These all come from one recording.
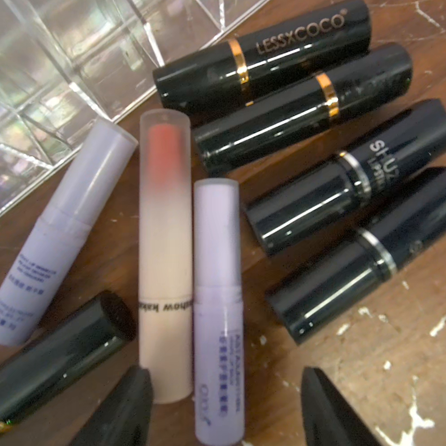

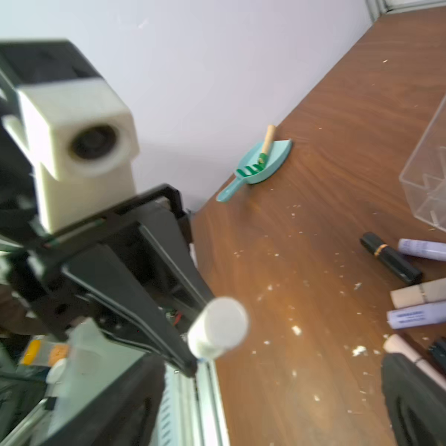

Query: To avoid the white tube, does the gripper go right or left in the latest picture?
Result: left
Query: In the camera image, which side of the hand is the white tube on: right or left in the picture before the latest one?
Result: left
